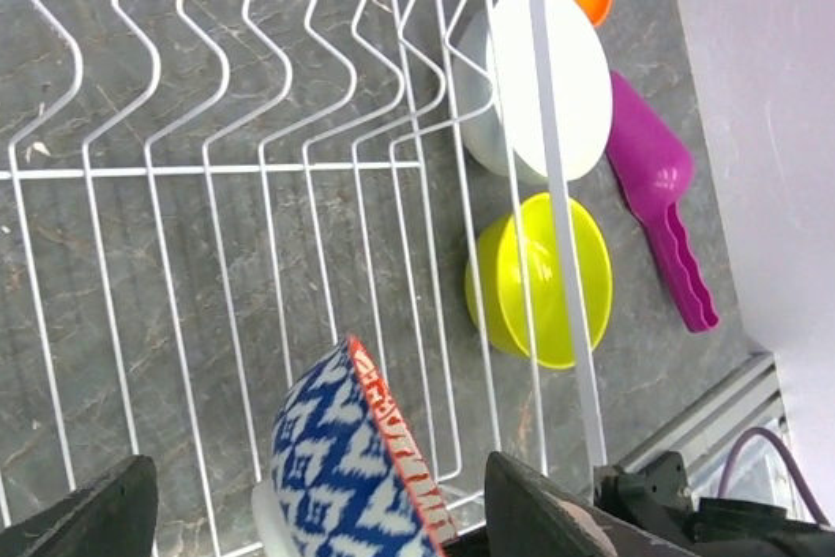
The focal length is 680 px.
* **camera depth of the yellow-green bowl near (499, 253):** 41.1 cm
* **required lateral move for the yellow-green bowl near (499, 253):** right
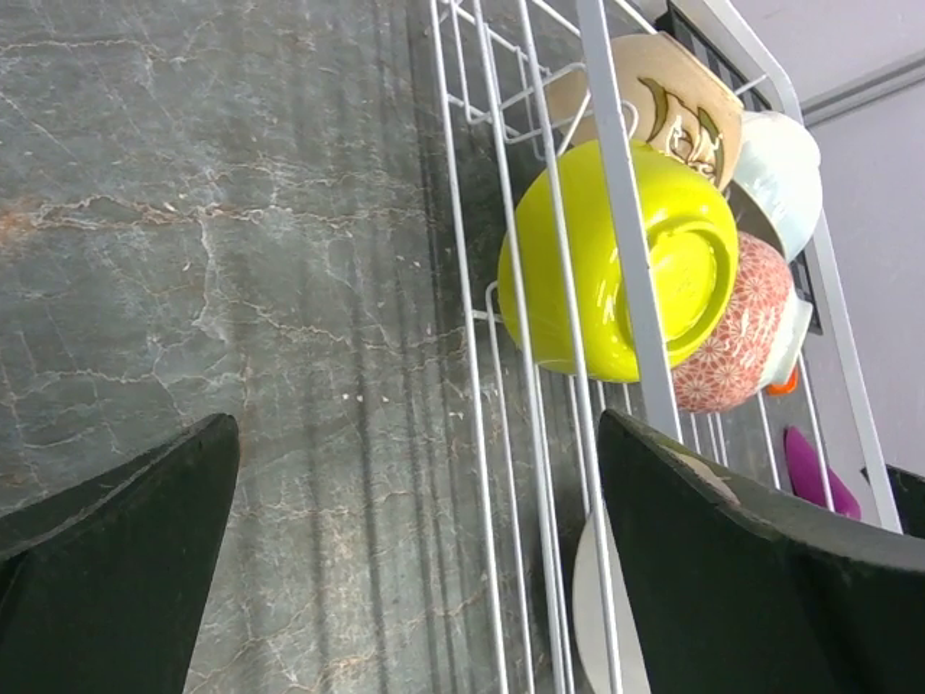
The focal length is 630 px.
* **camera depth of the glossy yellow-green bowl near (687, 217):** 24.2 cm
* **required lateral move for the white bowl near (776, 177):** right
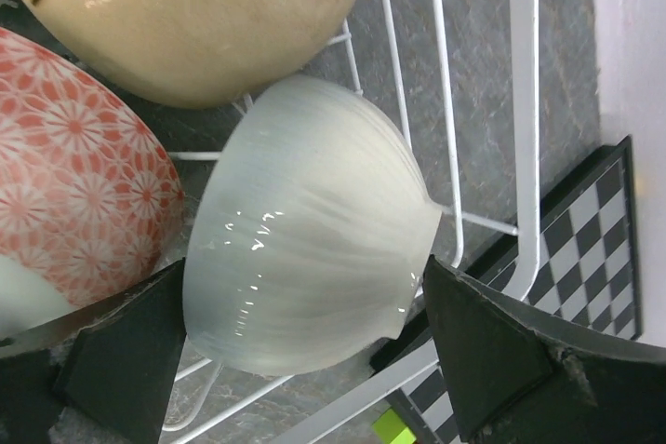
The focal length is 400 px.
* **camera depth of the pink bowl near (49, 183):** 9.2 cm
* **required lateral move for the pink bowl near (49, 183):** left
